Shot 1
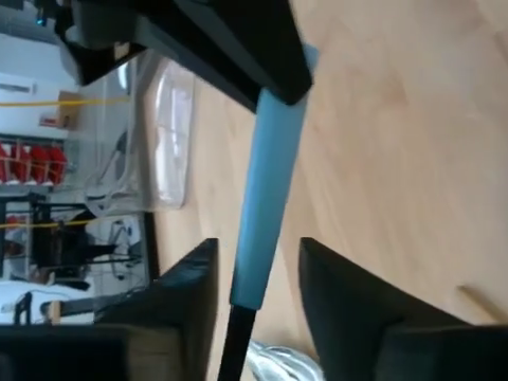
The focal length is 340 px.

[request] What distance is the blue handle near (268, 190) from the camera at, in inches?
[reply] 3.8 in
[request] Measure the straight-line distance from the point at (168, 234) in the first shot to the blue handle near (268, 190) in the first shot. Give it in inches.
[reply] 17.5 in
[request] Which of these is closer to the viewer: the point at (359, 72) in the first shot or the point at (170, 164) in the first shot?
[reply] The point at (359, 72) in the first shot
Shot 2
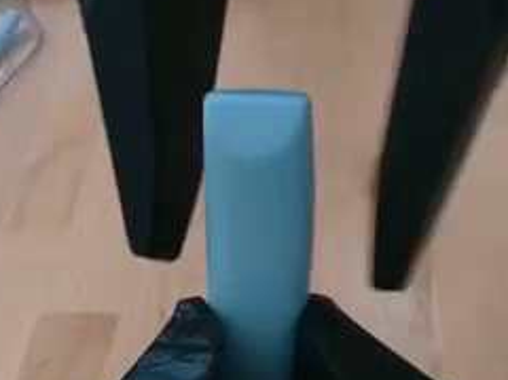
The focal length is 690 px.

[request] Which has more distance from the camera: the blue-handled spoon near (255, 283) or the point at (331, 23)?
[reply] The point at (331, 23)
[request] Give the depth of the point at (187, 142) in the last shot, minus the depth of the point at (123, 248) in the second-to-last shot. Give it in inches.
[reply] -124.2 in
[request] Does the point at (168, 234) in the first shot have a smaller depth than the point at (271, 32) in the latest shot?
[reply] Nope
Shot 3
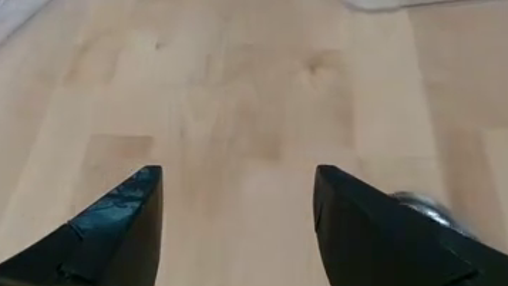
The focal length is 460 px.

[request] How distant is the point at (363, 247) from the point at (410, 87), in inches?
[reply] 10.5 in
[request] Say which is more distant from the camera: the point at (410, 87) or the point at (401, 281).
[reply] The point at (410, 87)
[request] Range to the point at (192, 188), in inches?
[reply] 11.9 in
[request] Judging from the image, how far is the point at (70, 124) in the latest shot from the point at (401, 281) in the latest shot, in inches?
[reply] 12.6 in
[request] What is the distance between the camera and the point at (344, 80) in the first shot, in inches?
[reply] 9.5 in
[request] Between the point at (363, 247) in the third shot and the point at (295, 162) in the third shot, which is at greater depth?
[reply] The point at (295, 162) in the third shot
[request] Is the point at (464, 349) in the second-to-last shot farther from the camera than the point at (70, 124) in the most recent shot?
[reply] Nope
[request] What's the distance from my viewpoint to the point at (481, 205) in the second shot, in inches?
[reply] 11.4 in
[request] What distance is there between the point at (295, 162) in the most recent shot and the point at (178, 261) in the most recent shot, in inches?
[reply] 3.8 in
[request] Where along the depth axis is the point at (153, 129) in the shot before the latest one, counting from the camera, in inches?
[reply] 3.9 in
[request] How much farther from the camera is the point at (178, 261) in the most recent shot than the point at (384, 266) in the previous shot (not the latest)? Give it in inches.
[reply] 7.1 in
